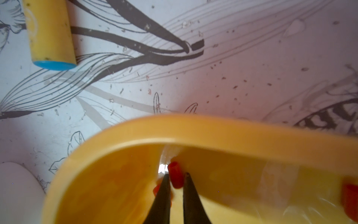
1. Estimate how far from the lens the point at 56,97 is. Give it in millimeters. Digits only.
122
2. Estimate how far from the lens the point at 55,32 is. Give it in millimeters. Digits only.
90
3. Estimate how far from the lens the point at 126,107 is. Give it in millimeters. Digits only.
105
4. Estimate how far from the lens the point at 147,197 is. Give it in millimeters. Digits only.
106
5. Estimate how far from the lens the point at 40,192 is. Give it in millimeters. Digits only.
143
